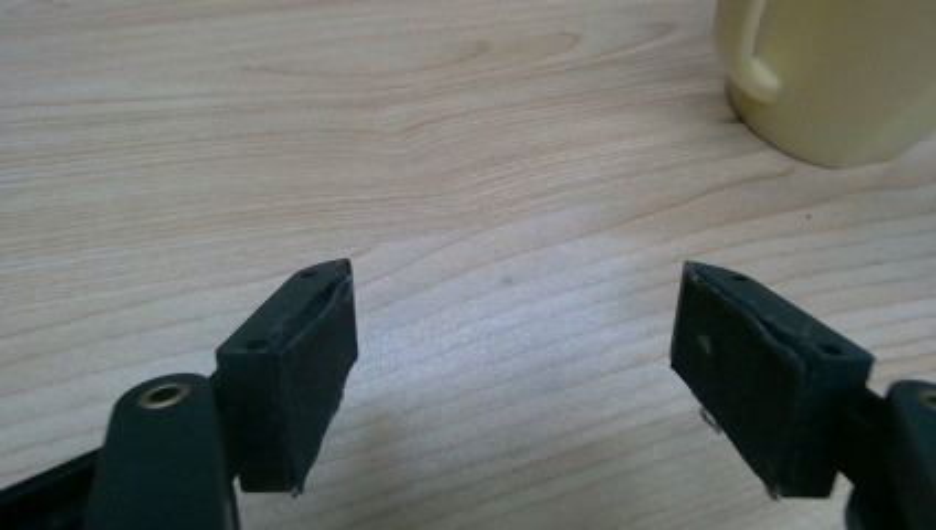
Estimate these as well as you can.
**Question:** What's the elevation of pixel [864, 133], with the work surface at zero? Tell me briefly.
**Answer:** It's 0.7 inches up.

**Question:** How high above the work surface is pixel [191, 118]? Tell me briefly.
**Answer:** It's 0.0 inches up.

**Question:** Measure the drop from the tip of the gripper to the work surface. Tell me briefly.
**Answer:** I'd estimate 0.9 inches.

